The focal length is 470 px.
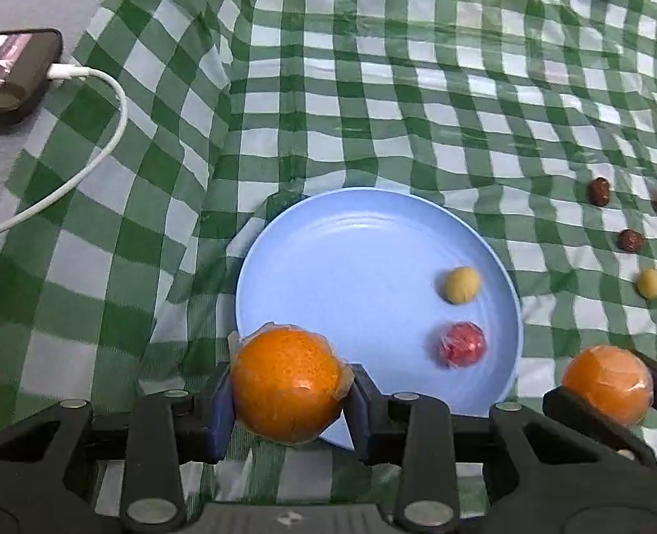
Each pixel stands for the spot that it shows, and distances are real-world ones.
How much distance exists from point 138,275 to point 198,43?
8.72 inches

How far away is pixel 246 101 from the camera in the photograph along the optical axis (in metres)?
0.433

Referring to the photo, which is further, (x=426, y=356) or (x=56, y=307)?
(x=426, y=356)

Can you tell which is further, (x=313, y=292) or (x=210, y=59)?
(x=210, y=59)

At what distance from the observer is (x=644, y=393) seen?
0.474ft

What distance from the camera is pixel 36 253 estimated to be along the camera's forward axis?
0.199 meters

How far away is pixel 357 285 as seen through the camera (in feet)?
1.110

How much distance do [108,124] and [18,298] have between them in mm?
123

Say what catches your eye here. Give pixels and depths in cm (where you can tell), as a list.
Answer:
- green checked cloth (433, 59): 51.1 cm
- white cable (54, 198)
- small yellow fruit (460, 284): 33.5 cm
- blue plate (339, 249): 34.8 cm
- red fruit (462, 344): 30.3 cm

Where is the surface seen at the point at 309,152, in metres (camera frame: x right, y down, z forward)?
(-0.016, -0.100, 0.404)

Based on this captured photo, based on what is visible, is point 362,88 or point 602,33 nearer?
point 362,88

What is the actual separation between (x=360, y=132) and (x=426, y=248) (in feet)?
0.456

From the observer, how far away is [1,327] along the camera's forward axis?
0.171 metres

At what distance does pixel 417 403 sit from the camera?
99 mm

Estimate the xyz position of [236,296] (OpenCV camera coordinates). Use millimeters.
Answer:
(-62, 20, 316)

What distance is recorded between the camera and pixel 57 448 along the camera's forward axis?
70mm

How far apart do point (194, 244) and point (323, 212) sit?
99mm

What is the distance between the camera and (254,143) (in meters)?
0.400
